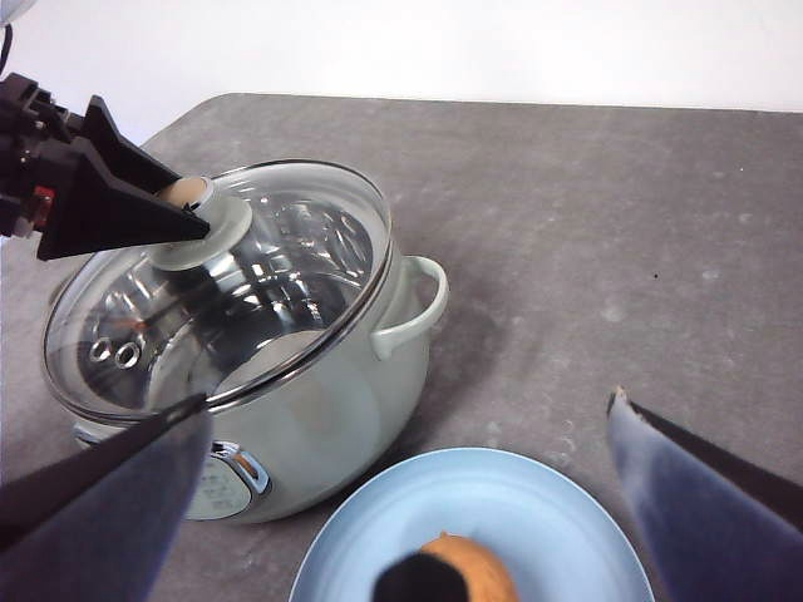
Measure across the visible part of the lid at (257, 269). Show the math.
True size ≈ 22.9 cm
Edges: (62, 398), (377, 191)
Size in the image = √((377 - 62)² + (398 - 191)²) = 377 px
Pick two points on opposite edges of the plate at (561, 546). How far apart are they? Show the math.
True size ≈ 17.3 cm
Edges: (325, 524), (616, 524)
Size in the image = 616 - 325 = 291 px
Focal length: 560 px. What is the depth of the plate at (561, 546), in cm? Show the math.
Distance = focal length · true size / size in the image = 560 · 17.3 / 291 = 33.3 cm
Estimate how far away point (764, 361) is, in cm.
40.1
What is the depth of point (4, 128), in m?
0.281
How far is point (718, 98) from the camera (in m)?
0.627
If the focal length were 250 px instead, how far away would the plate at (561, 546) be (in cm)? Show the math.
Distance = focal length · true size / size in the image = 250 · 17.3 / 291 = 14.9 cm
